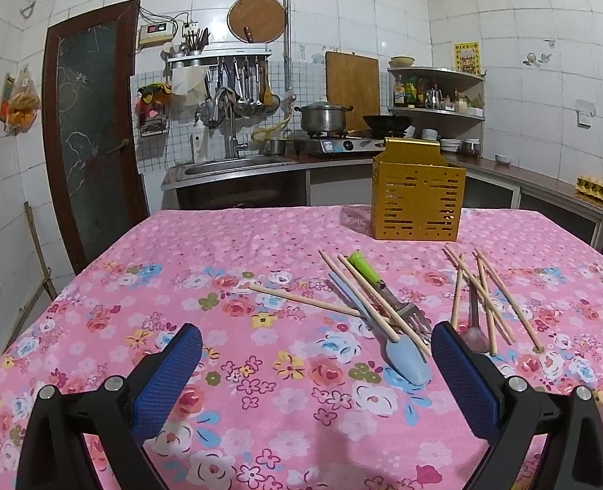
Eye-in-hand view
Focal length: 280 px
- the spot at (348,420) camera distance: 16.7 centimeters.
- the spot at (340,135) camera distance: 139.6 centimeters.
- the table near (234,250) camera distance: 42.8 centimeters.
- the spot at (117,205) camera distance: 139.7 centimeters.
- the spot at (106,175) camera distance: 130.1 centimeters.
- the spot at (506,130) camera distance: 143.2 centimeters.
